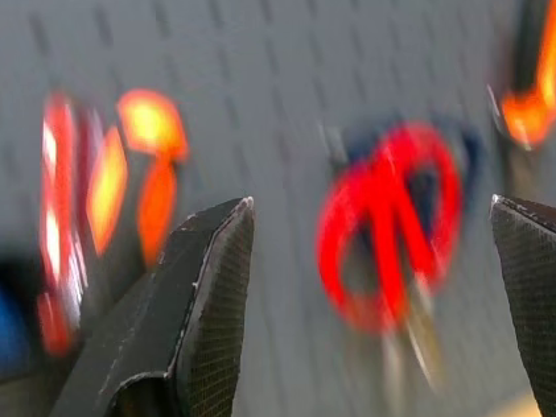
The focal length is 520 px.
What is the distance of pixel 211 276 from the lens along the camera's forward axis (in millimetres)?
76

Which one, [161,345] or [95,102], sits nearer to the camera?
[161,345]

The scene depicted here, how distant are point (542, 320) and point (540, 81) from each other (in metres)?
0.29

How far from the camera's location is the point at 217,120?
0.908ft

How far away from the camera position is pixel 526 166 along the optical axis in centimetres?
36.4

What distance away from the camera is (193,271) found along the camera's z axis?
7.5 centimetres

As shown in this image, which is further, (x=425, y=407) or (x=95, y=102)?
(x=425, y=407)

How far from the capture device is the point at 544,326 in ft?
0.27

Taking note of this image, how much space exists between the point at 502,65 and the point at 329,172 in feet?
0.47

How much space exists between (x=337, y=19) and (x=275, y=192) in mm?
104

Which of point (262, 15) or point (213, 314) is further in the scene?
point (262, 15)

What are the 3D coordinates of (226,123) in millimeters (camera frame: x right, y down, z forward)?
(-27, -46, 279)

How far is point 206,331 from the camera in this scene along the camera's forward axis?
0.07 metres

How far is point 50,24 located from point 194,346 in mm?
214

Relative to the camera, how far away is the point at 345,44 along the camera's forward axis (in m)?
0.29

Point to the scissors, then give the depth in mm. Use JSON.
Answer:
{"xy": [383, 214], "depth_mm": 314}

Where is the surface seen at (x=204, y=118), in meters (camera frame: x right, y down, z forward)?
(-0.038, -0.048, 0.273)

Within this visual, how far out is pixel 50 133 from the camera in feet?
0.82
